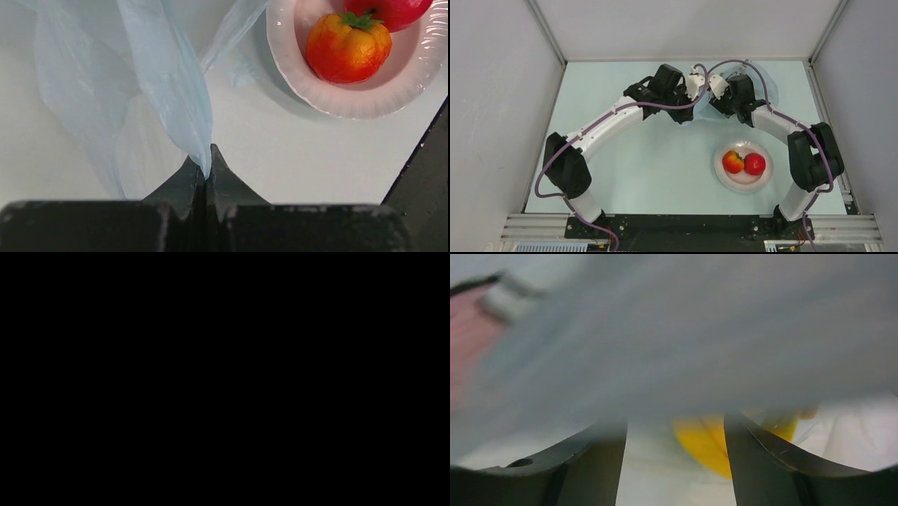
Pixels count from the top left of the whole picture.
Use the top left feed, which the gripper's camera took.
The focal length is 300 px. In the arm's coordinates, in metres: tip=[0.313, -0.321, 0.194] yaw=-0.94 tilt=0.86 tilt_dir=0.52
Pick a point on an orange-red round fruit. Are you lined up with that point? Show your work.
Orange-red round fruit: at (347, 48)
Going straight down, the gripper lands at: (187, 126)
Gap right in the image ≈ 0.141 m
Gap up in the image ≈ 0.073 m
Image right, in the arm's axes = (cos(yaw), sin(yaw)) = (cos(-0.94), sin(-0.94)) = (0.590, -0.808)
Image up, in the arm's axes = (-sin(yaw), cos(yaw)) = (0.808, 0.590)
Move = gap right × image right + gap up × image up = 0.141 × (0.590, -0.808) + 0.073 × (0.808, 0.590) = (0.142, -0.071) m
Target = tip + move = (0.313, -0.321) + (0.142, -0.071) = (0.455, -0.392) m
Distance to move = √(0.142² + (-0.071)²) = 0.159 m
Lined up (within 0.02 m)? 0.159 ≥ 0.02, so no
